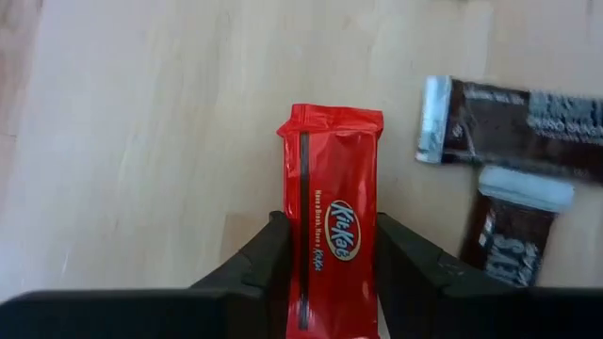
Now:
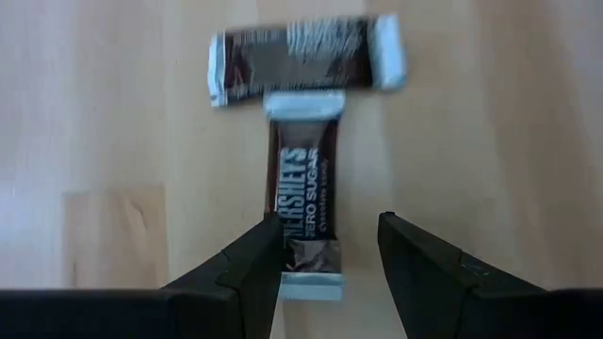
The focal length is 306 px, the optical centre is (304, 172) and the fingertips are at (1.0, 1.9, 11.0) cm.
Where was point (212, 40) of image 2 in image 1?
[429, 83]
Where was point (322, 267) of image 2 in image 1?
out of view
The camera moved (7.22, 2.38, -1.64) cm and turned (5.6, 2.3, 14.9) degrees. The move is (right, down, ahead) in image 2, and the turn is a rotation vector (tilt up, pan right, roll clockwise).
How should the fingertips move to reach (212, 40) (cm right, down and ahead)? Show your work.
Match in image 1: (429, 83)
Lens distortion: small
With the camera's turn undone = (429, 83) rotated by (-5.6, -2.3, -14.9) degrees = (390, 89)
Parallax in x = 390 − 212 = 178 px
Pixels from centre = 390 − 304 = 86 px
Depth = (focal length × move right − pixels from centre × move ahead) ÷ parallax = (306 × 7.22 − 86 × (-1.64)) ÷ 178 = (2209.32 − (-141.04)) ÷ 178 = 2350.36 ÷ 178 = 13.2 cm
Right of the camera = (x − centre x) × depth ÷ focal length = (212 − 304) × 13.2 ÷ 306 = -4.0 cm
Down from the camera = (y − centre y) × depth ÷ focal length = (40 − 172) × 13.2 ÷ 306 = -5.7 cm
From the fingertips = (right, down, depth) − fingertips = (-4.0, -5.7, 13.2) − (1.0, 1.9, 11.0) = (-5.0, -7.6, 2.2) cm
Between the fingers? no
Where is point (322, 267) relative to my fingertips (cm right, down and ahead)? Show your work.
Match in image 1: out of view, so can't triangulate
Depth by eye ≈ 10.9 cm
Right of the camera = (x − centre x) × depth ÷ focal length = (322 − 304) × 10.9 ÷ 306 = 0.6 cm
Down from the camera = (y − centre y) × depth ÷ focal length = (267 − 172) × 10.9 ÷ 306 = 3.4 cm
From the fingertips = (right, down, depth) − fingertips = (0.6, 3.4, 10.9) − (1.0, 1.9, 11.0) = (-0.4, 1.5, -0.1) cm
Between the fingers? maybe
